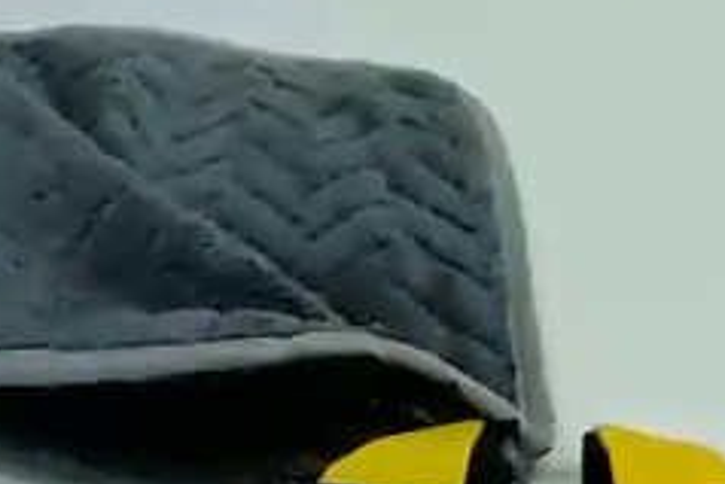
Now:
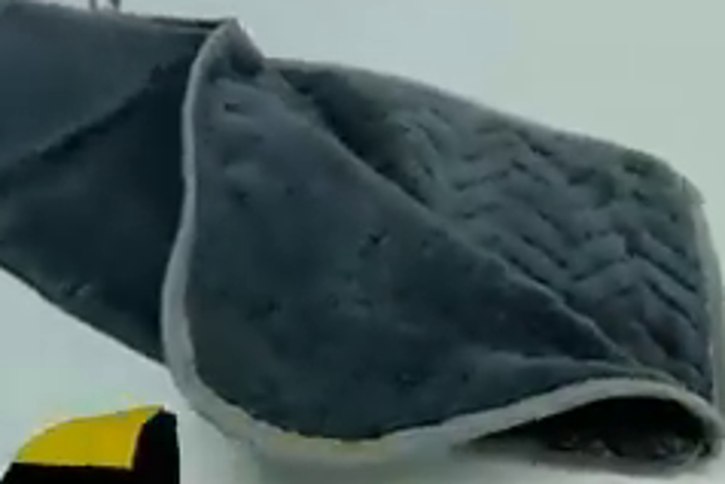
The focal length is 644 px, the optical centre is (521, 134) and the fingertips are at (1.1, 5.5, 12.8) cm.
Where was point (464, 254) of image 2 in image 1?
[157, 213]
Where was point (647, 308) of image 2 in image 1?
[409, 267]
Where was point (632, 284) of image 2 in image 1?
[388, 235]
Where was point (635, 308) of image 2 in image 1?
[391, 268]
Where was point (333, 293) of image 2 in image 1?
out of view
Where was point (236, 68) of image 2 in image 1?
out of view
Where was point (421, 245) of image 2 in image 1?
[100, 202]
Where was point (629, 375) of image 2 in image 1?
[338, 331]
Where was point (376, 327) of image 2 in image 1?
[20, 301]
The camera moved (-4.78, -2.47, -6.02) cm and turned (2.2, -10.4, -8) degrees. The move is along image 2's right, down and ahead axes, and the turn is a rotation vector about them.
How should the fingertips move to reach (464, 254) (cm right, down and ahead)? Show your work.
Same point in image 1: (157, 213)
Lens distortion: too large to triangulate
Estimated depth: about 20.4 cm
Right of the camera = (x - centre x) * depth / focal length = (464 - 521) * 20.4 / 644 = -1.8 cm
Down from the camera = (y - centre y) * depth / focal length = (254 - 134) * 20.4 / 644 = 3.8 cm
From the fingertips = (right, down, depth) - fingertips = (-1.8, 3.8, 20.4) - (1.1, 5.5, 12.8) = (-2.9, -1.7, 7.6) cm
Between the fingers? no
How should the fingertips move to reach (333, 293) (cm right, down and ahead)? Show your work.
Same point in image 1: out of view, so can't triangulate
Estimated depth: about 18.1 cm
Right of the camera: about -5.6 cm
Down from the camera: about 4.7 cm
From the fingertips = (right, down, depth) - fingertips = (-5.6, 4.7, 18.1) - (1.1, 5.5, 12.8) = (-6.7, -0.8, 5.3) cm
Between the fingers? no
